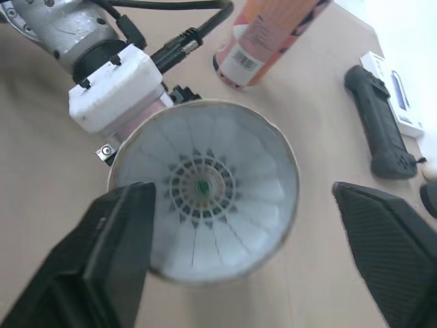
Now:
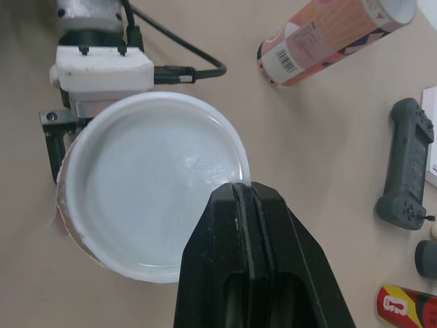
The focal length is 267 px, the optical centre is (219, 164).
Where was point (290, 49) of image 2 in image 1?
[245, 48]
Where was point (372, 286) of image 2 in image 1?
hidden
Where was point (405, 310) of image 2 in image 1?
out of view
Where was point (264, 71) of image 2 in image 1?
[226, 78]
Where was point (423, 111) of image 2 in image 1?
[370, 73]
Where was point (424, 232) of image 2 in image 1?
[419, 177]
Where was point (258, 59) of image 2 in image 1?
[216, 69]
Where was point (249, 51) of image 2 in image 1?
[206, 65]
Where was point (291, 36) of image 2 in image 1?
[242, 35]
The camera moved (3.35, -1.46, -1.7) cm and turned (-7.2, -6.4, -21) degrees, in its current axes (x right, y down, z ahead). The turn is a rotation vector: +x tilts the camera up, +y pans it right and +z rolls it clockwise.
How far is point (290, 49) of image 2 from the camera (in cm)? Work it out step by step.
Match in image 1: (245, 48)
Lens distortion: small
With the camera's turn undone = (245, 48) rotated by (7.2, 6.4, 21) degrees = (328, 27)
Parallax in x = 328 − 290 = 38 px
Pixels from centre = 328 − 219 = 109 px
Depth = (focal length × move right − pixels from centre × move ahead) ÷ parallax = (267 × 3.35 − 109 × (-1.7)) ÷ 38 = (894.45 − (-185.3)) ÷ 38 = 1079.75 ÷ 38 = 28.4 cm
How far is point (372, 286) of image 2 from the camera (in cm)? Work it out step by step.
Match in image 1: hidden, so can't triangulate
Depth by eye ≈ 38.6 cm
